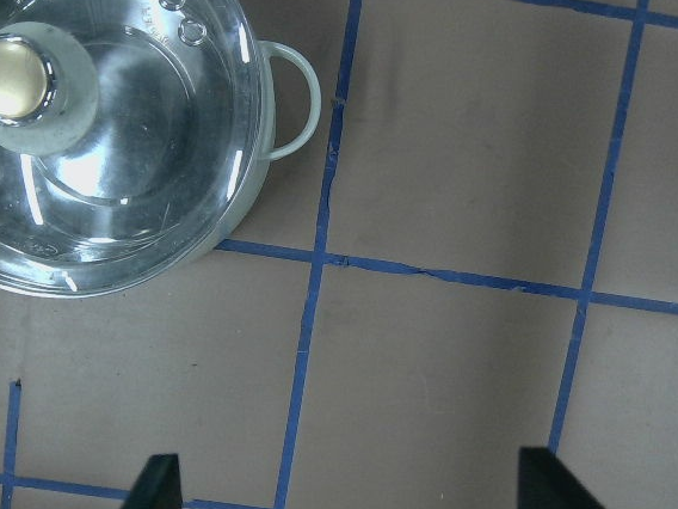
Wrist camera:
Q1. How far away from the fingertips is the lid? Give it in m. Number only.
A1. 0.232

